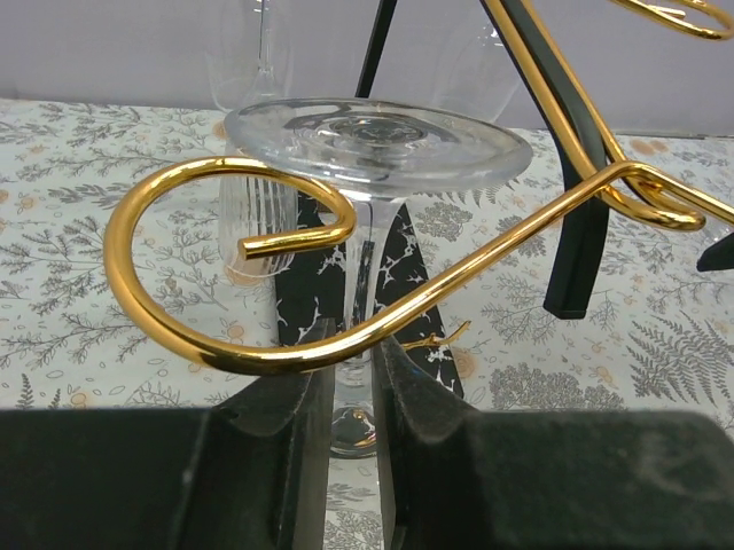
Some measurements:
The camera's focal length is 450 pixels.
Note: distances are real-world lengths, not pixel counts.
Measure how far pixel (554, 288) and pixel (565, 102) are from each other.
5.9 cm
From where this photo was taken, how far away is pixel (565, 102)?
That's 14.2 cm.
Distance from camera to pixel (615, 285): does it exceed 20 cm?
yes
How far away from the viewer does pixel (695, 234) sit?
About 57.7 cm from the camera.
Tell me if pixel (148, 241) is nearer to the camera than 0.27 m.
no
